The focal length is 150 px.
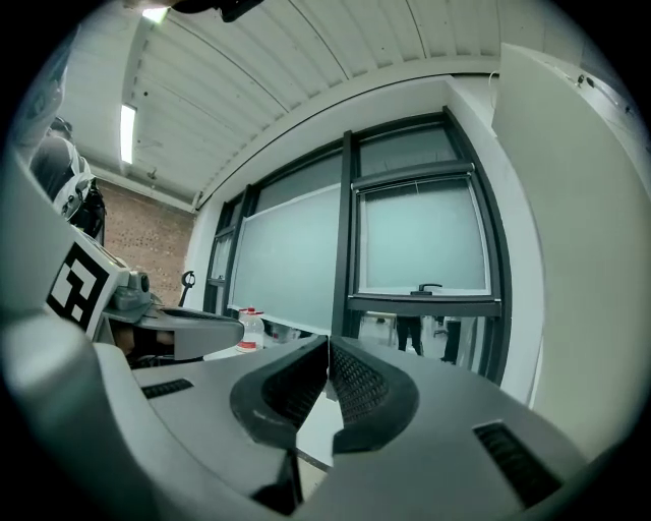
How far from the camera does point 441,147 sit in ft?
2.925

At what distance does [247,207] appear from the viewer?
2.016 m

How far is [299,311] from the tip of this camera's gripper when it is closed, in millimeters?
1141

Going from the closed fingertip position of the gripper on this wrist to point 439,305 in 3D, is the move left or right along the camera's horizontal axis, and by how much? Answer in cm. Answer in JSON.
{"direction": "right", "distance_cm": 56.9}

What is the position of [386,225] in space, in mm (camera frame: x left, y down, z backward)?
(-386, -243, -968)

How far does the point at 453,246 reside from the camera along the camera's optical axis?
72.8 cm

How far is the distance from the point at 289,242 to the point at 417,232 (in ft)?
3.450

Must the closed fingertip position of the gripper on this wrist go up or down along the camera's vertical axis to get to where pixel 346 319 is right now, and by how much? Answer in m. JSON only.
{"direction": "down", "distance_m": 0.292}

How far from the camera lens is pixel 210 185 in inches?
91.23

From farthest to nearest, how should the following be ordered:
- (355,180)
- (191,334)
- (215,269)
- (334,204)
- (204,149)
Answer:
(215,269) → (204,149) → (334,204) → (355,180) → (191,334)

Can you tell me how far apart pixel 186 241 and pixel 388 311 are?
155.72 inches

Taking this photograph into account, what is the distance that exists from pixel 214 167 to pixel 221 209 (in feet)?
2.558

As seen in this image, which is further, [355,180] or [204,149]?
[204,149]

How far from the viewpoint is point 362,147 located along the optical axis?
1284mm

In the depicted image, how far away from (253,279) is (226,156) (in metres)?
1.899

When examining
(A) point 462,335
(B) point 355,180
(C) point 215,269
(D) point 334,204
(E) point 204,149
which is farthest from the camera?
(C) point 215,269

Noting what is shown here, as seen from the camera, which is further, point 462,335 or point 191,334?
point 462,335

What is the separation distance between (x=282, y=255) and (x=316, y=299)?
0.561 metres

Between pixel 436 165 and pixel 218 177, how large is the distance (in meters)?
3.022

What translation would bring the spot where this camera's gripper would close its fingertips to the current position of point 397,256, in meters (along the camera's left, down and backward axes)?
(-0.433, -0.084, -0.788)

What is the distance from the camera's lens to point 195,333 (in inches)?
3.81

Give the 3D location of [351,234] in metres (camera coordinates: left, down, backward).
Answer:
(-0.154, -0.179, -0.984)

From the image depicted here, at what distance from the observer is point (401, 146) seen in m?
1.078

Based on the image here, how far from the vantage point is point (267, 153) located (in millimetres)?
1518

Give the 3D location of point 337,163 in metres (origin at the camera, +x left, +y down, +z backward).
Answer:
(-0.093, -0.983, -1.375)

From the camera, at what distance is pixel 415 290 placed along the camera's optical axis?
2.577 feet

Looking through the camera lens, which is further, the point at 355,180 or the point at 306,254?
the point at 306,254
